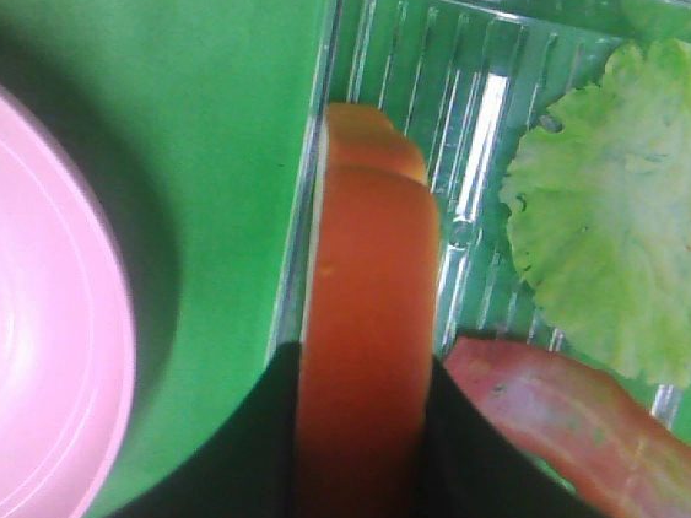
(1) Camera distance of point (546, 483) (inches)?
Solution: It's roughly 3.0 inches from the lens.
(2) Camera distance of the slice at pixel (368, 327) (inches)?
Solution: It's roughly 3.3 inches from the lens.
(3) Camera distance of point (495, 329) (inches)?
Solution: It's roughly 9.5 inches from the lens.
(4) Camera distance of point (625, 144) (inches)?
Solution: It's roughly 8.8 inches from the lens.
